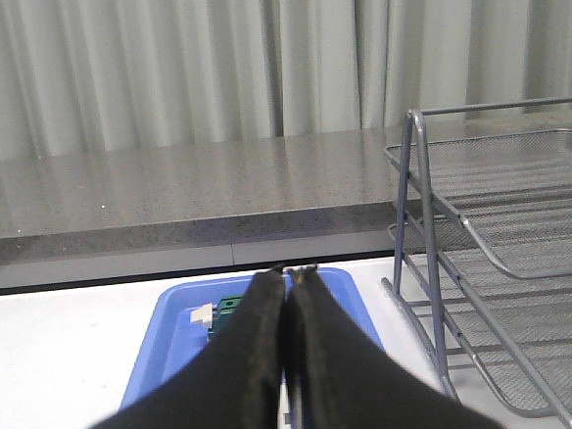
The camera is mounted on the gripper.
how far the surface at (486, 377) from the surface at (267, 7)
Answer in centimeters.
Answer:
100.1 cm
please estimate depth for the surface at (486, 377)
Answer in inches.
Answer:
16.4 in
